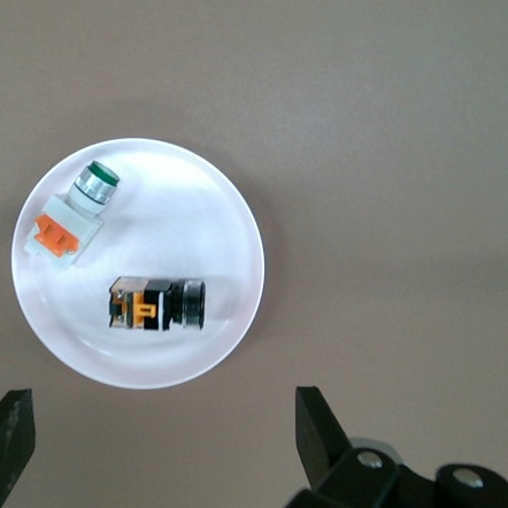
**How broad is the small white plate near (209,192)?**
Around 18.4 cm across.

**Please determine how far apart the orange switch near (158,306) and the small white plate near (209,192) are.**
Looks like 8.8 cm.

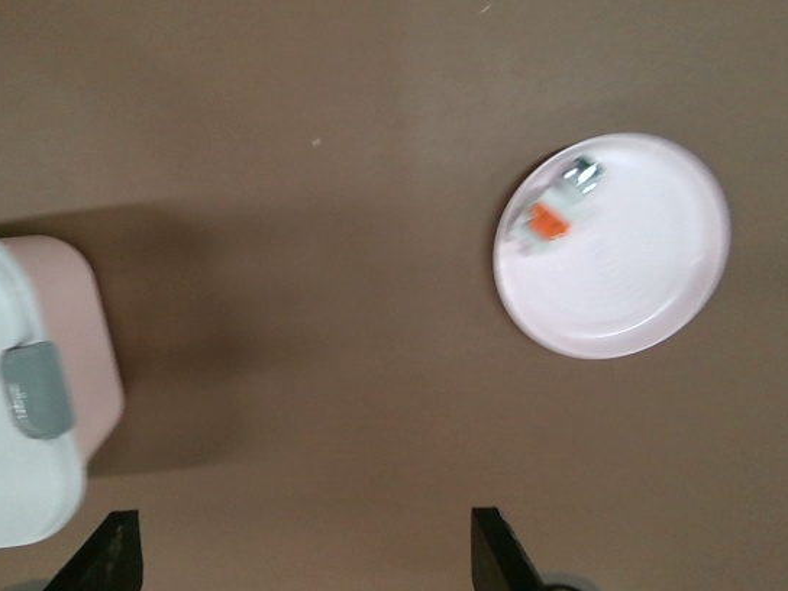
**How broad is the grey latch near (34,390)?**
Around 3.7 cm across.

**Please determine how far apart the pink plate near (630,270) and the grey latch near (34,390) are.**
Looks like 47.2 cm.

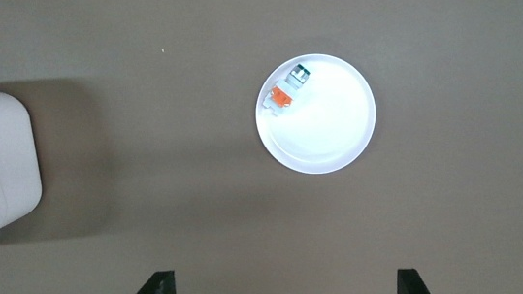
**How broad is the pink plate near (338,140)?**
Around 18.6 cm across.

